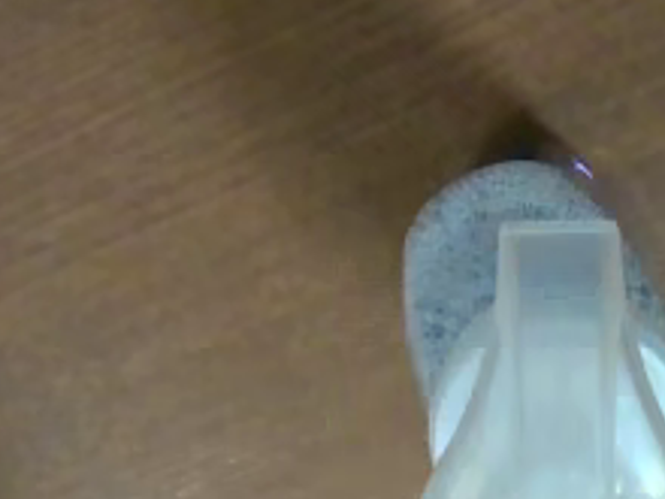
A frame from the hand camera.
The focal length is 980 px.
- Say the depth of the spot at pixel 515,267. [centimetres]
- The estimated depth of the spot at pixel 515,267 from the camera is 10.3 centimetres.
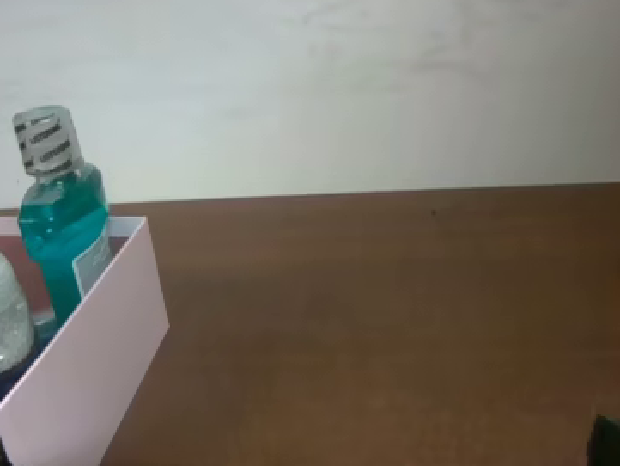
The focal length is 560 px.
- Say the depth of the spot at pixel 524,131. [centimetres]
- The estimated depth of the spot at pixel 524,131 from the camera is 60.0 centimetres.
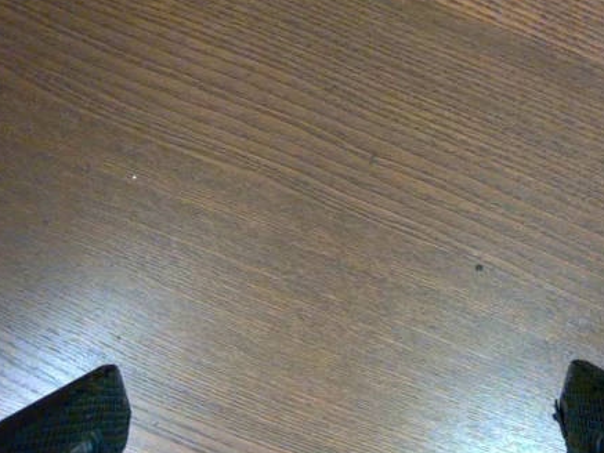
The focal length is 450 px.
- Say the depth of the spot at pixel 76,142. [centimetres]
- The estimated depth of the spot at pixel 76,142 from the camera is 23.9 centimetres.
